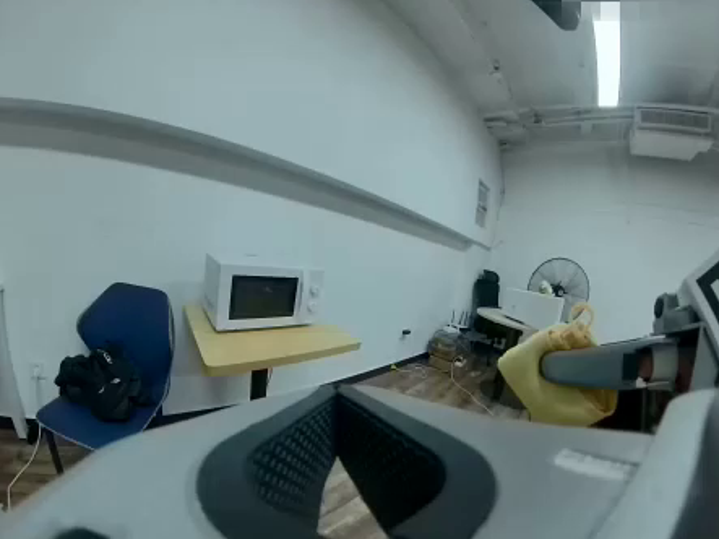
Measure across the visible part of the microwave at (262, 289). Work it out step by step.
Physical size ≈ 24.8 cm
Opposite edges: (261, 327), (264, 263)
Size in pixels = sqrt((264 - 261)^2 + (327 - 263)^2) = 64 px
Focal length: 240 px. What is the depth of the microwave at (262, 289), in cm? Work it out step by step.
Distance = focal length * physical size / size in pixels = 240 * 24.8 / 64 = 93.0 cm
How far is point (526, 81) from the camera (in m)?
1.674
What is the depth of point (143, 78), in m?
0.666
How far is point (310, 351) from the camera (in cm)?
82.1
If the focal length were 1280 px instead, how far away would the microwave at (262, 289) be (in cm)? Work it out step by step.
Distance = focal length * physical size / size in pixels = 1280 * 24.8 / 64 = 496.0 cm
